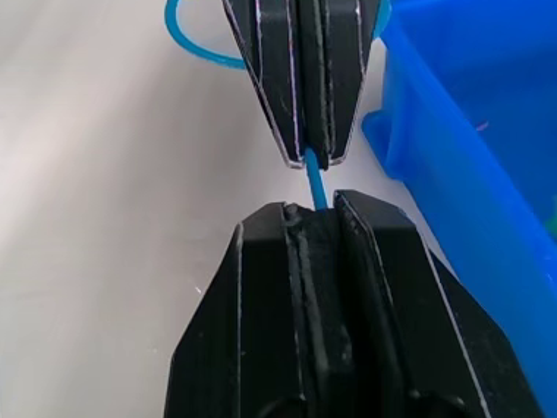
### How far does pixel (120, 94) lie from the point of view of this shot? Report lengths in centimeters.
34.6 cm

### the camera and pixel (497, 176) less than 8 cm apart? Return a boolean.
false

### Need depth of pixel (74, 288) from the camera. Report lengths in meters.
0.271 m

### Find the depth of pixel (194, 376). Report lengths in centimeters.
6.2 cm

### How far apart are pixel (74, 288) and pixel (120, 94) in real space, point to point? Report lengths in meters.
0.130 m

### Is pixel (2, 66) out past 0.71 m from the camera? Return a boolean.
false

